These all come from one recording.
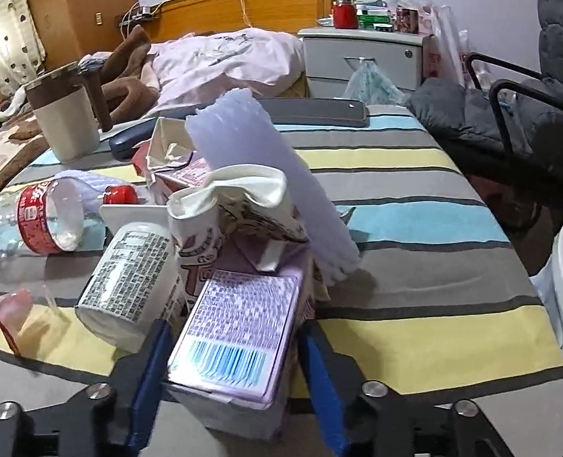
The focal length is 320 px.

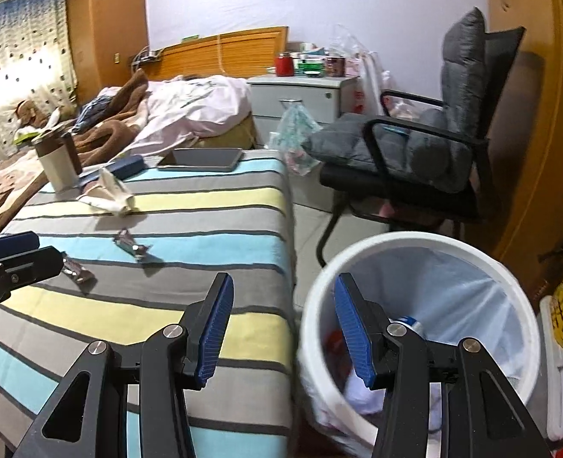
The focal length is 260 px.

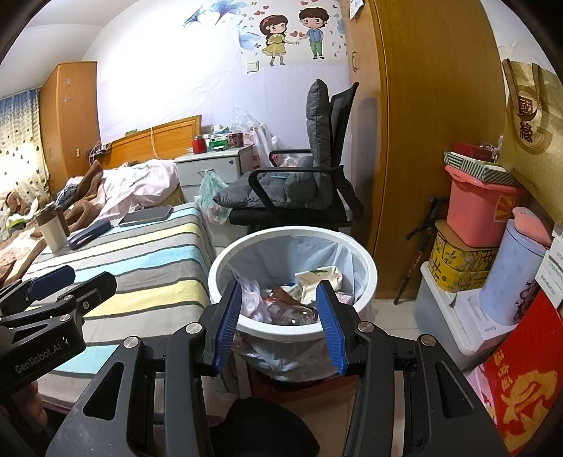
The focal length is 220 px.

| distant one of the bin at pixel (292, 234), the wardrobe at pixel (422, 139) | the wardrobe |
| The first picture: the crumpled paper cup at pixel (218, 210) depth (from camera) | 122 mm |
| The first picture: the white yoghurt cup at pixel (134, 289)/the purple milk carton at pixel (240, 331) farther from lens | the white yoghurt cup |
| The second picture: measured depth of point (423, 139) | 499 mm |
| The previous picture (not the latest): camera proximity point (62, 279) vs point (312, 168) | point (62, 279) |
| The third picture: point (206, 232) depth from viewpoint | 581 mm |
